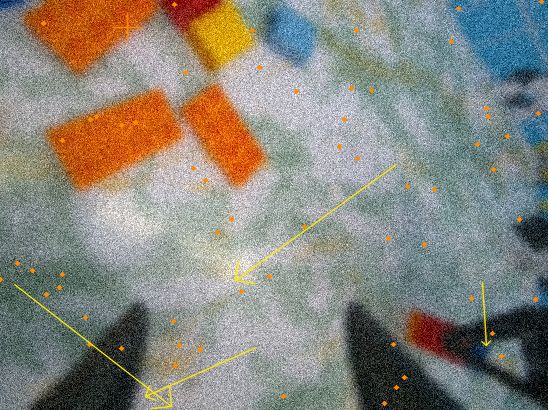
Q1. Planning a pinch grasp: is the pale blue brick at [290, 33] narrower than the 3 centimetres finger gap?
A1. no

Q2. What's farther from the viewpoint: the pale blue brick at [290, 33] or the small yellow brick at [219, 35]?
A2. the pale blue brick

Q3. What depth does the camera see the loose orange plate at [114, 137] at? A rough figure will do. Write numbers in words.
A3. fifteen centimetres

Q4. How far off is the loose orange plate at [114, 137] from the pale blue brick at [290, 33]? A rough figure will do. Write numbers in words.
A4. sixteen centimetres

